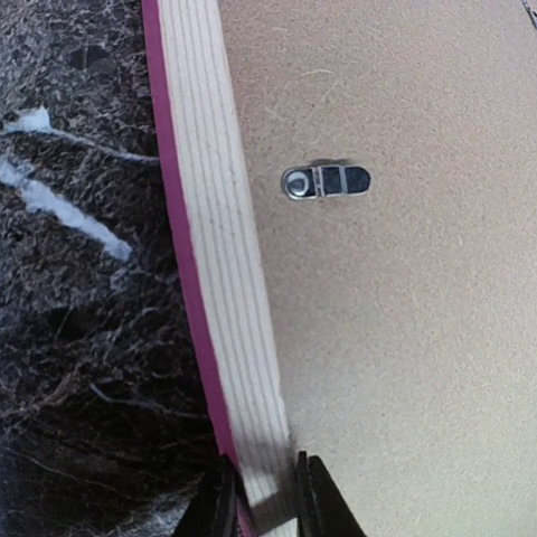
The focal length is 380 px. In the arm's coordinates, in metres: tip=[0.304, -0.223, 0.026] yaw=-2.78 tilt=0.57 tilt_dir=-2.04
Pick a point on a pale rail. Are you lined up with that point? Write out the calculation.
Pale rail: at (210, 224)
Going straight down, the gripper lands at: (265, 471)
Error right in the picture: about -0.014 m
Error up in the picture: about 0.064 m
Picture right, in the arm's axes = (cos(yaw), sin(yaw)) = (cos(-2.78), sin(-2.78)) = (-0.935, -0.354)
Picture up, in the arm's axes = (-sin(yaw), cos(yaw)) = (0.354, -0.935)
Move = error right * picture right + error up * picture up = -0.014 * (-0.935, -0.354) + 0.064 * (0.354, -0.935) = (0.036, -0.055) m
Target = tip + move = (0.304, -0.223) + (0.036, -0.055) = (0.340, -0.278) m
Distance to move = sqrt(0.036^2 + (-0.055)^2) = 0.066 m
Lined up (within 0.02 m)? 0.066 >= 0.02, so no
